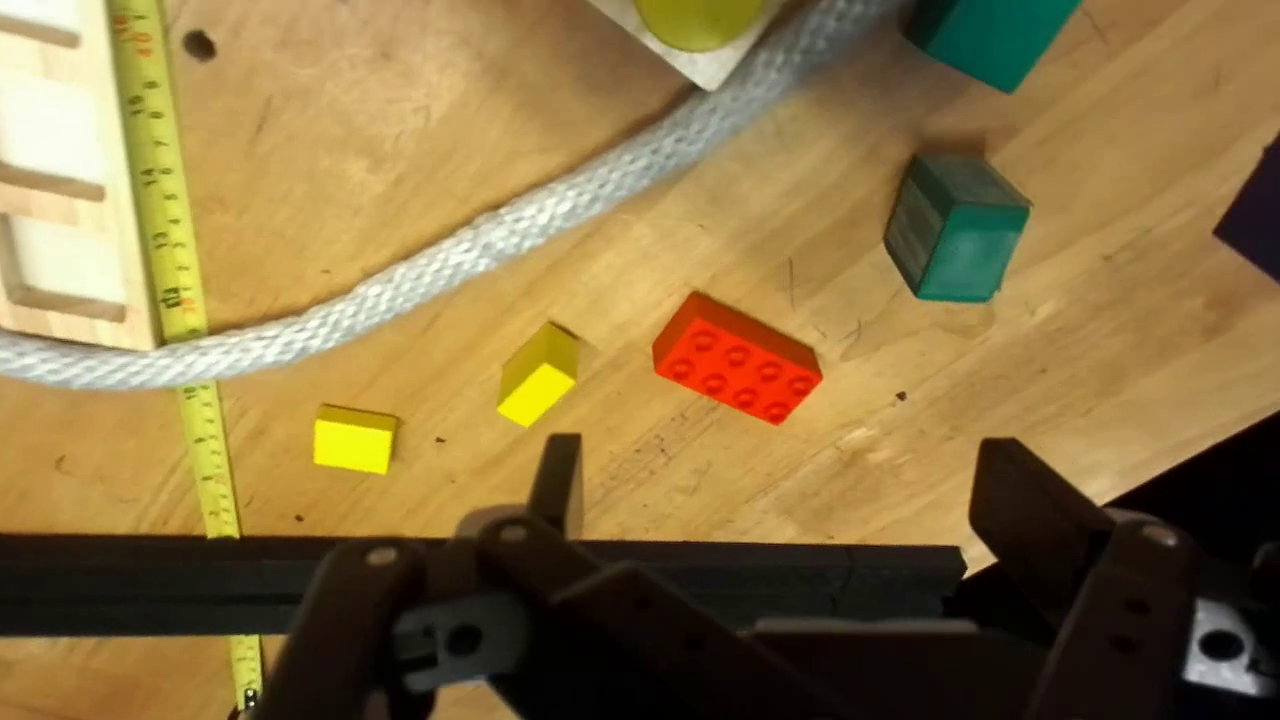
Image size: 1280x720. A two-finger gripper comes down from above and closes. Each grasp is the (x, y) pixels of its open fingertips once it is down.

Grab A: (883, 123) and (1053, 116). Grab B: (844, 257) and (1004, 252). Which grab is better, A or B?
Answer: B

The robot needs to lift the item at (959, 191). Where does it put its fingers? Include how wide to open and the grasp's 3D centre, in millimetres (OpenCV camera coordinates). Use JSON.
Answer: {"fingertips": [[892, 296], [992, 118]], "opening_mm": 73, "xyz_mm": [107, -54, 267]}

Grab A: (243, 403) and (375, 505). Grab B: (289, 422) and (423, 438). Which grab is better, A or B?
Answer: B

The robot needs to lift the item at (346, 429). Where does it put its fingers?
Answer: [[289, 376], [419, 483]]

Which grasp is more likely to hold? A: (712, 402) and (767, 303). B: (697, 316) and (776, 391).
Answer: A

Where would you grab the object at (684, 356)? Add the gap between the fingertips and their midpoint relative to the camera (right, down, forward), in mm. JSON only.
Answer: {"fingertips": [[700, 397], [774, 305]], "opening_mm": 55, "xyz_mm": [39, -5, 309]}

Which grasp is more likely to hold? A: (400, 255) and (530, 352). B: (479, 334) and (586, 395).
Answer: B

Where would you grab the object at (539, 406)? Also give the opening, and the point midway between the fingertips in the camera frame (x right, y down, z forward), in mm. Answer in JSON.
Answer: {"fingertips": [[488, 328], [585, 394]], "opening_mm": 52, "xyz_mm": [-44, -1, 305]}

